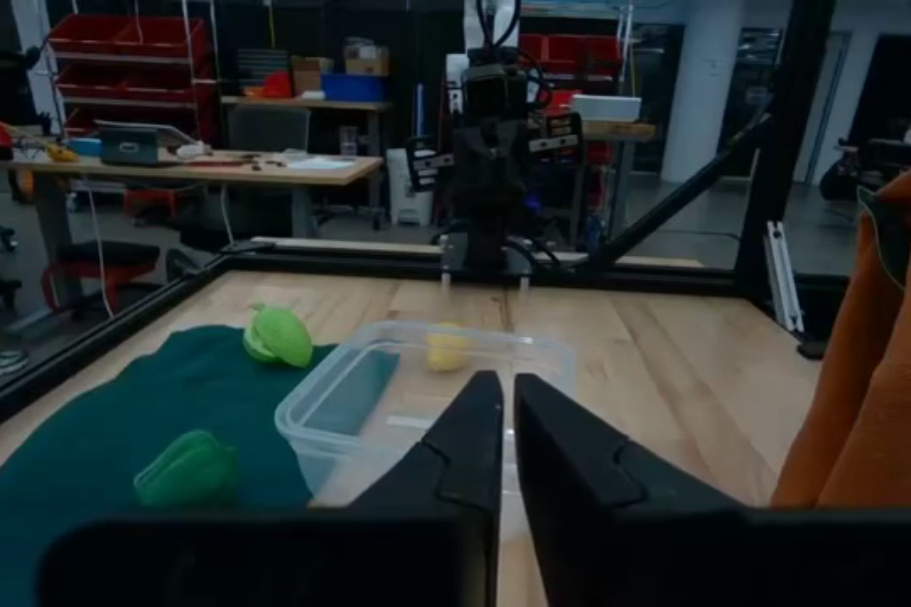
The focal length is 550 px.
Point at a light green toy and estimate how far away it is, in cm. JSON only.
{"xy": [275, 334], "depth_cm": 50.1}
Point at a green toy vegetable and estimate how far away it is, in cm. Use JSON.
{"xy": [189, 479], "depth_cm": 31.3}
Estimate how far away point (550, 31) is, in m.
4.074
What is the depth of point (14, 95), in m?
2.665
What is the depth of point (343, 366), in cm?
38.9
